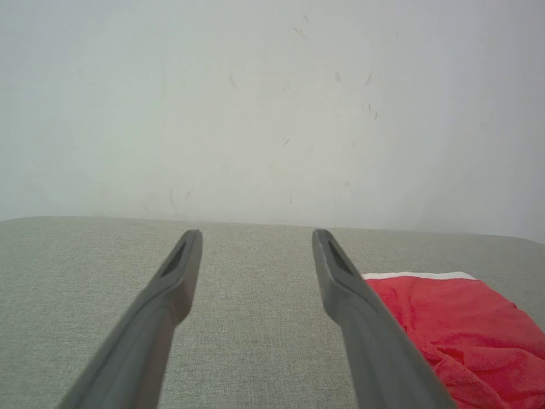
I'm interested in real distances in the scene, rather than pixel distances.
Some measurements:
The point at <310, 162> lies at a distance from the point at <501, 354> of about 49.2 cm.
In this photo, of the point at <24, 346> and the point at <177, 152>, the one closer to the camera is the point at <24, 346>.
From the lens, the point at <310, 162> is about 63.2 cm away.
